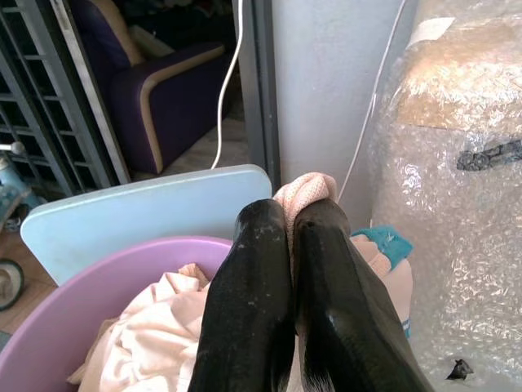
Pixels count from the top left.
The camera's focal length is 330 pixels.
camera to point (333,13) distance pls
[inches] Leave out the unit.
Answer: 29.6
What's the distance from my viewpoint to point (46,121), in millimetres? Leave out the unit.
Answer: 1203
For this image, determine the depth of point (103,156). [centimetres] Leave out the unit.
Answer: 131.0
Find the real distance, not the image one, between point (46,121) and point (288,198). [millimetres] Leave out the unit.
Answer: 1402
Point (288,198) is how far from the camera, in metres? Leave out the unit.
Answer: 0.090
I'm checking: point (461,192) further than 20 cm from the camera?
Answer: Yes
